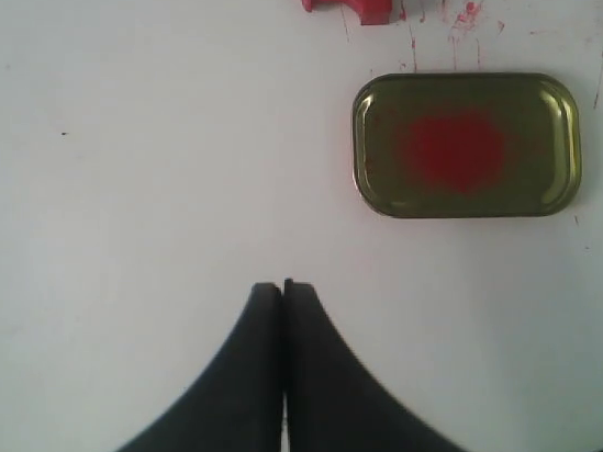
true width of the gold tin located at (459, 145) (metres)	0.086
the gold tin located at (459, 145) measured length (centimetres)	13.2
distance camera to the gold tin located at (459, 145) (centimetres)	32.3
